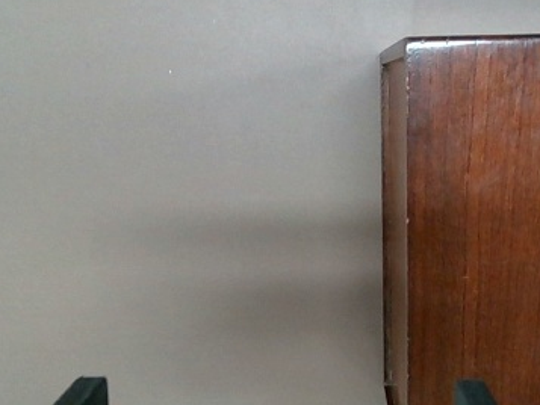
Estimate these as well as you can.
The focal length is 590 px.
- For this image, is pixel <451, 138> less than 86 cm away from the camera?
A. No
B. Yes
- B. Yes
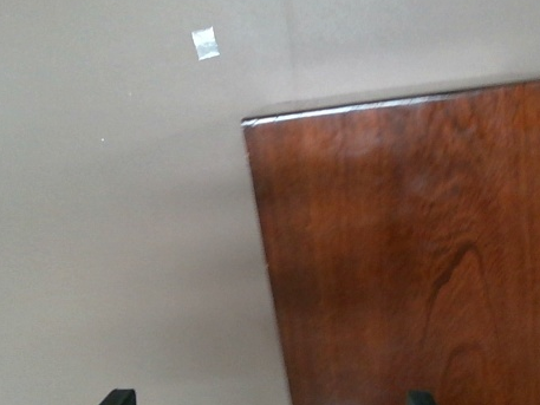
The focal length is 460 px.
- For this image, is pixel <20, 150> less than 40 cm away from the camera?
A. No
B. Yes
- A. No
